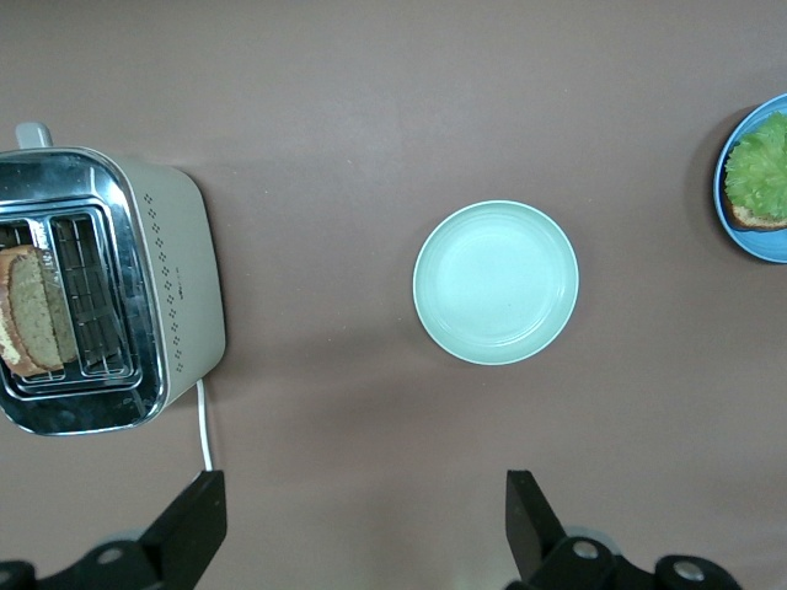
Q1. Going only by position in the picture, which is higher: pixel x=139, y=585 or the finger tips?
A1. the finger tips

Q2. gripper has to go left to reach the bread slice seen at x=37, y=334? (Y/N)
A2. Y

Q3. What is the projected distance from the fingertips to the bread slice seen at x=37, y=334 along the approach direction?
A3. 21.9 centimeters

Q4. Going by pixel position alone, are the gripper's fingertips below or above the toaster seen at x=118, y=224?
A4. below

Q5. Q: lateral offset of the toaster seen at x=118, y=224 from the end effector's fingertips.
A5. 22.2 centimeters left

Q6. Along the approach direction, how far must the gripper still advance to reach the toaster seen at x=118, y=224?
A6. 23.9 centimeters

